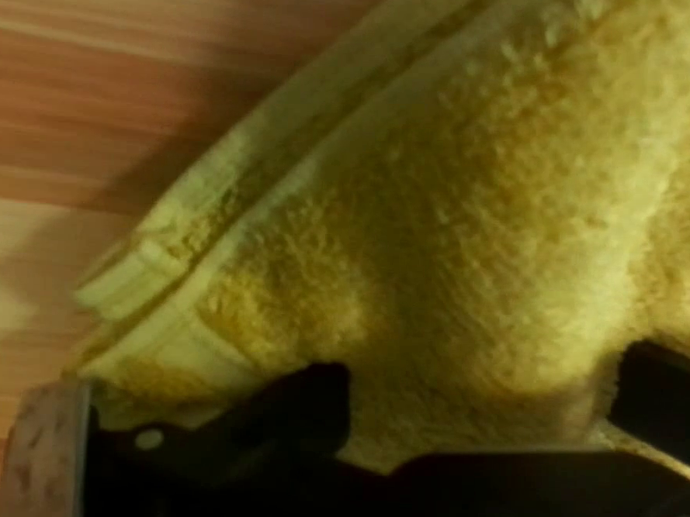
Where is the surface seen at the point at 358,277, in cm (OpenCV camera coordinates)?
(0.3, 0.4, 11.5)

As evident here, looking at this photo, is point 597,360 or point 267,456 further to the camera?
point 597,360

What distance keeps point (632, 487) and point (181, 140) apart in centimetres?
9.8

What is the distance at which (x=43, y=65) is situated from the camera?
101 mm

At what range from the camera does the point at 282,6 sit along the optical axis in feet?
0.333

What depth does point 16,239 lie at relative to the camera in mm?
114

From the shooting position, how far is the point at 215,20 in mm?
101

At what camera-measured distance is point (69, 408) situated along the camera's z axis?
0.101m

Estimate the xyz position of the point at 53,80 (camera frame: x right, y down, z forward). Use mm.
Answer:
(-52, -31, 102)

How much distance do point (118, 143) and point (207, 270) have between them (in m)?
0.029

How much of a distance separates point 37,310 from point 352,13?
8.8 cm

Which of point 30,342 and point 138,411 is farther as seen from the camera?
point 30,342

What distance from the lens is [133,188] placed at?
0.370ft

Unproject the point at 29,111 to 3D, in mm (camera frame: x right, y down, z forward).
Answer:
(-57, -27, 104)

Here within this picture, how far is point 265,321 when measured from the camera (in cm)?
11.8

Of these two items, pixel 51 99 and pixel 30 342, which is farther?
pixel 30 342

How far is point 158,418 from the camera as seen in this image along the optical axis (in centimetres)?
10.1

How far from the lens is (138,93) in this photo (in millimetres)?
104

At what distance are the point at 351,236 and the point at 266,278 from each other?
1.9 centimetres
